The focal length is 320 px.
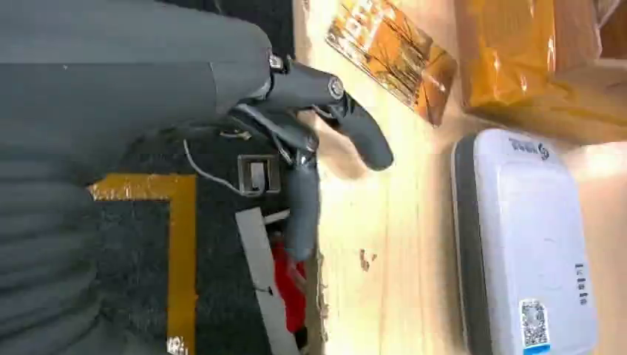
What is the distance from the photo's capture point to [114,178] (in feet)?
2.263
